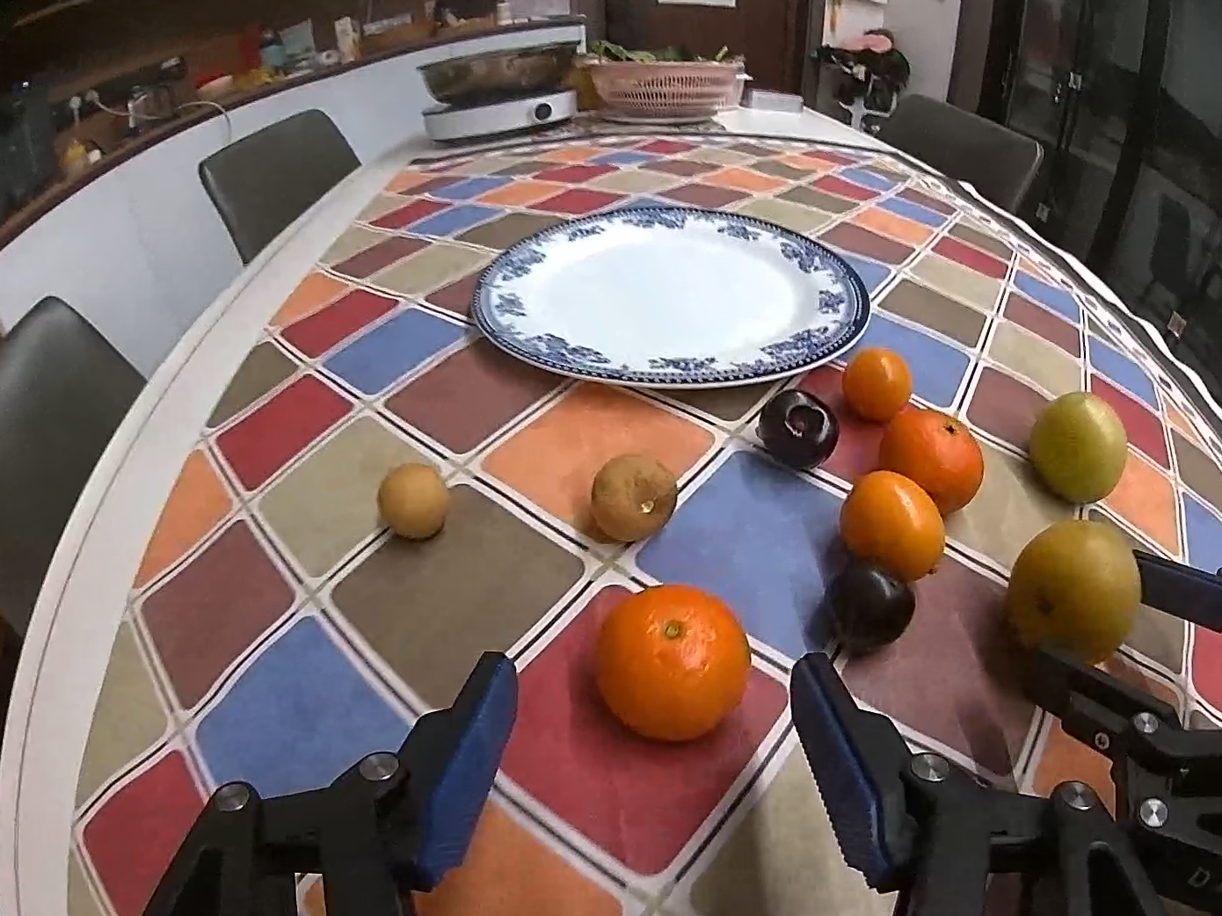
> If the big orange at 673,661 started tipping sideways toward the yellow-green pear, which side of the big orange at 673,661, right or left as the camera sees it, would need a brace?
a: left
b: right
b
> Approaching the yellow-green pear to sweep it apart from the big orange at 673,661: come at it from the left or right, in camera terms?
a: right
b: left
b
